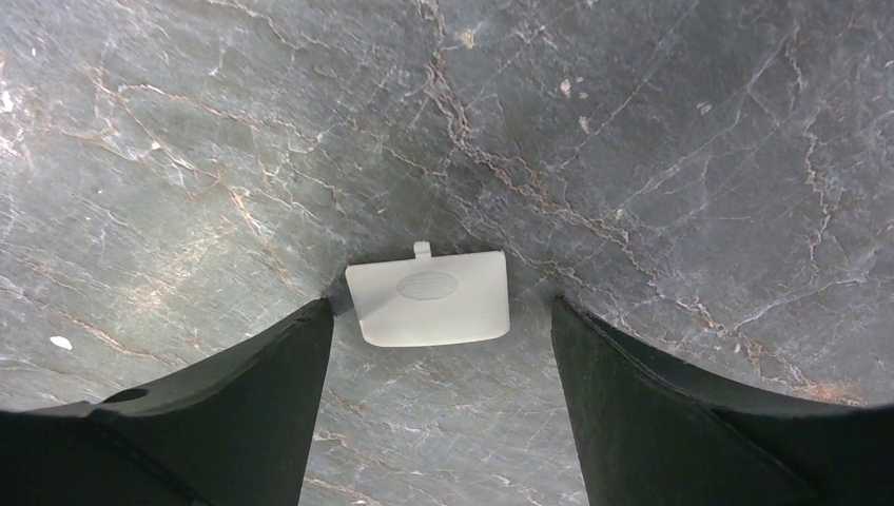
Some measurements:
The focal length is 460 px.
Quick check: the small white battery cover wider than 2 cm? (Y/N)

Y

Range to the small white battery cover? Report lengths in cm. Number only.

14.3

